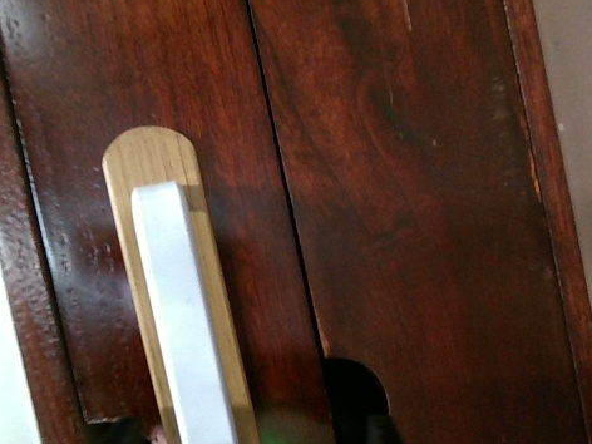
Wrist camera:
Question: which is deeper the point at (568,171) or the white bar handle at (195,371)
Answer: The point at (568,171) is deeper.

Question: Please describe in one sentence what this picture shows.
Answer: The picture shows a close view of a glossy, dark reddish-brown wooden surface with a light wooden strip and a white bar in front of it, and a dark rounded opening near the bottom.

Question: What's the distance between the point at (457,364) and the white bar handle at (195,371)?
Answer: Straight line: 101 mm.

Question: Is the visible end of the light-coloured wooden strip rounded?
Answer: Yes, the visible end of the strip is rounded.

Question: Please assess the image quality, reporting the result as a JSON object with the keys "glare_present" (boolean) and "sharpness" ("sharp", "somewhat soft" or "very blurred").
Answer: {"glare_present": true, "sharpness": "somewhat soft"}

